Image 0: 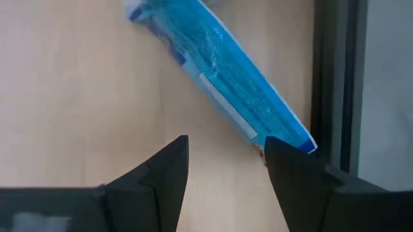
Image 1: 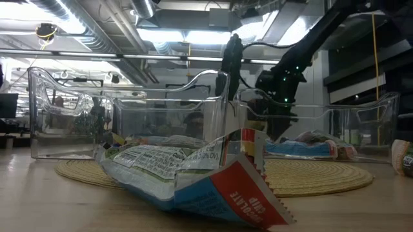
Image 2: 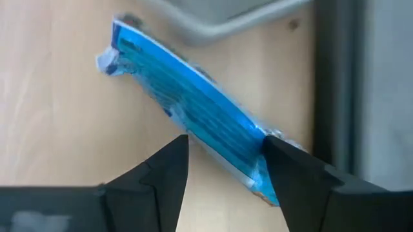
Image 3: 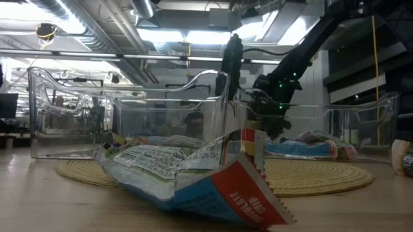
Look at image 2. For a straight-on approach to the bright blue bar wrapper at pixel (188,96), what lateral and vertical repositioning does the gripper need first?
Approximately 0.7 inches to the left and 1.2 inches up.

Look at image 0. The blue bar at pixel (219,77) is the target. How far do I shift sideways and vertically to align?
0.1 inches to the left and 1.4 inches up, then it's aligned.

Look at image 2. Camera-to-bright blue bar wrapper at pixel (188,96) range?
The depth is 3.5 inches.

